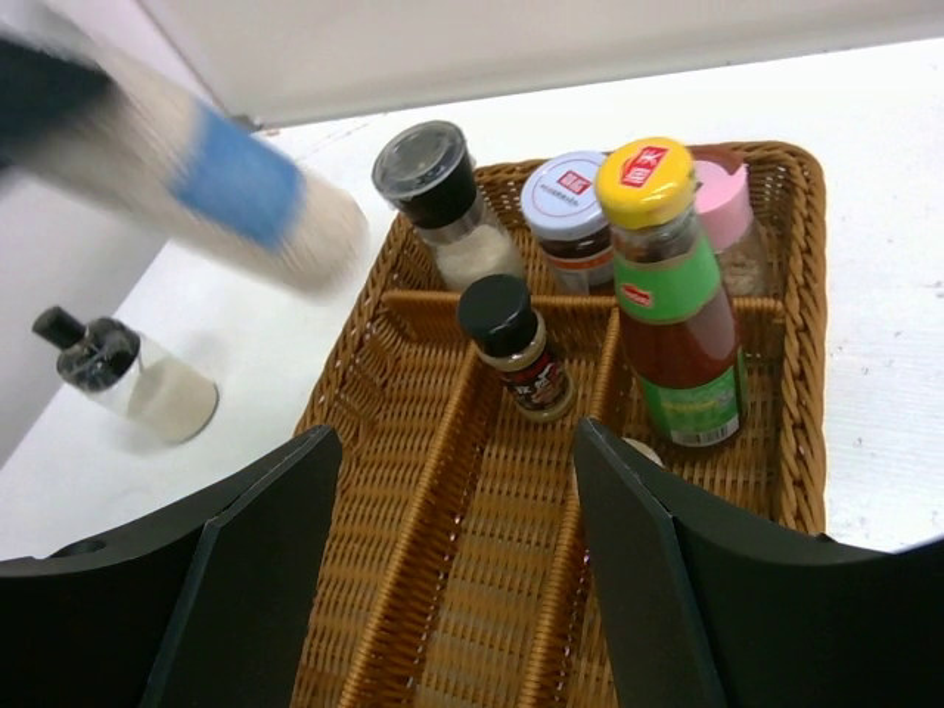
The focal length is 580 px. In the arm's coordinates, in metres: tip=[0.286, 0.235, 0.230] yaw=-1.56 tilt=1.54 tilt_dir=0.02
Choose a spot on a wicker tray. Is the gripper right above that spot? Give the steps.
Wicker tray: pixel (457, 601)
Where the gripper would land: (617, 621)
Error right in the picture: about -0.087 m
Error up in the picture: about 0.017 m
Picture right, in the arm's axes = (cos(yaw), sin(yaw)) = (cos(-1.56), sin(-1.56)) = (0.011, -1.000)
Picture up, in the arm's axes = (-sin(yaw), cos(yaw)) = (1.000, 0.011)
Move = error right * picture right + error up * picture up = -0.087 * (0.011, -1.000) + 0.017 * (1.000, 0.011) = (0.016, 0.087) m
New position = tip + move = (0.286, 0.235) + (0.016, 0.087) = (0.302, 0.322) m
Distance to move = sqrt(0.016^2 + 0.087^2) = 0.088 m
Lined up (within 0.02 m)? 0.088 >= 0.02, so no
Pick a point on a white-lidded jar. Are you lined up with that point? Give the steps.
White-lidded jar: pixel (565, 217)
Where the gripper would land: (617, 621)
Error right in the picture: about 0.022 m (as if seen from straight overhead; perspective puts the point's pixel left of the landing spot)
Error up in the picture: about 0.190 m
Picture right, in the arm's axes = (cos(yaw), sin(yaw)) = (cos(-1.56), sin(-1.56)) = (0.011, -1.000)
Picture up, in the arm's axes = (-sin(yaw), cos(yaw)) = (1.000, 0.011)
Move = error right * picture right + error up * picture up = 0.022 * (0.011, -1.000) + 0.190 * (1.000, 0.011) = (0.190, -0.020) m
New position = tip + move = (0.286, 0.235) + (0.190, -0.020) = (0.476, 0.215) m
Distance to move = sqrt(0.190^2 + (-0.020)^2) = 0.191 m
Lined up (within 0.02 m)? 0.191 >= 0.02, so no
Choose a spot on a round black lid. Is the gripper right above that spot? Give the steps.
Round black lid: pixel (496, 316)
Where the gripper would land: (617, 621)
Error right in the picture: about -0.019 m
Error up in the picture: about 0.120 m
Picture right, in the arm's axes = (cos(yaw), sin(yaw)) = (cos(-1.56), sin(-1.56)) = (0.011, -1.000)
Picture up, in the arm's axes = (-sin(yaw), cos(yaw)) = (1.000, 0.011)
Move = error right * picture right + error up * picture up = -0.019 * (0.011, -1.000) + 0.120 * (1.000, 0.011) = (0.120, 0.020) m
New position = tip + move = (0.286, 0.235) + (0.120, 0.020) = (0.406, 0.255) m
Distance to move = sqrt(0.120^2 + 0.020^2) = 0.122 m
Lined up (within 0.02 m)? 0.122 >= 0.02, so no
